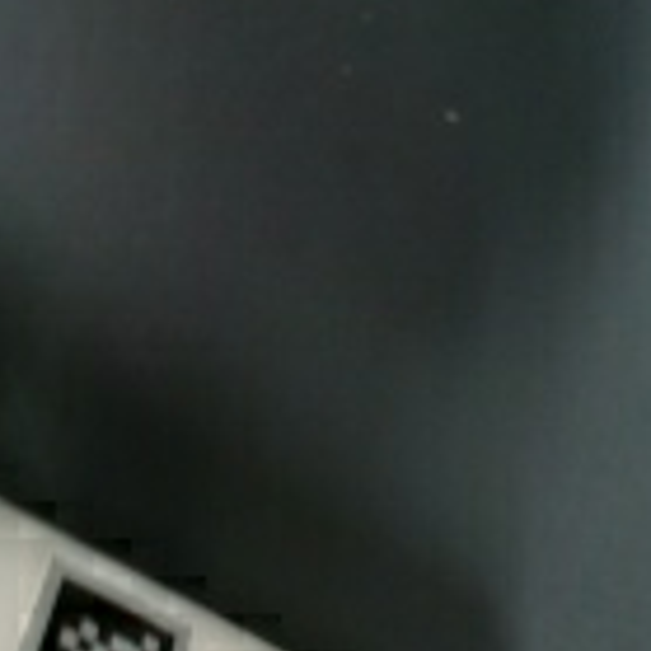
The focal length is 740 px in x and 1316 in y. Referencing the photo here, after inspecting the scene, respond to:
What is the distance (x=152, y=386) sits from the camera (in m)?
0.125

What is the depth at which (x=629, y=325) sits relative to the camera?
0.409 ft

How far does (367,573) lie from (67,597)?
52 millimetres

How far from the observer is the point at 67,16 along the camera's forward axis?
113 mm

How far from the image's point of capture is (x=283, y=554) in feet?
0.433

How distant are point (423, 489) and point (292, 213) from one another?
3.6 centimetres

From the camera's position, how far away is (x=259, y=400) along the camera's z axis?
126 millimetres

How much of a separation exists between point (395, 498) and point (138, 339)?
0.047m

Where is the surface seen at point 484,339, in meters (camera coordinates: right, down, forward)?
(0.027, 0.001, 0.125)

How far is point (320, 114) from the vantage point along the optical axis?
0.384 feet

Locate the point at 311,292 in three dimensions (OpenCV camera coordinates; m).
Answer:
(-0.002, -0.003, 0.123)

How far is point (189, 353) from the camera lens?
0.124 metres

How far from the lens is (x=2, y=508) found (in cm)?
12.9

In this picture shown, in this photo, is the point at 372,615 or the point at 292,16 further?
the point at 372,615

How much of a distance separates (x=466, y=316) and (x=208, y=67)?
0.156 ft

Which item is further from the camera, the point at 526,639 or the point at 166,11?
the point at 526,639

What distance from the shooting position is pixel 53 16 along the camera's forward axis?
0.371ft

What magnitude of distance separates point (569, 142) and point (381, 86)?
0.100ft

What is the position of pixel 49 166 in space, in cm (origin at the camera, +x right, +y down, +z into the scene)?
(-4.3, -1.4, 11.7)

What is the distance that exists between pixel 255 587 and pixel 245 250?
1.41 inches

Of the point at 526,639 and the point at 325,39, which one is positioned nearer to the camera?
the point at 325,39
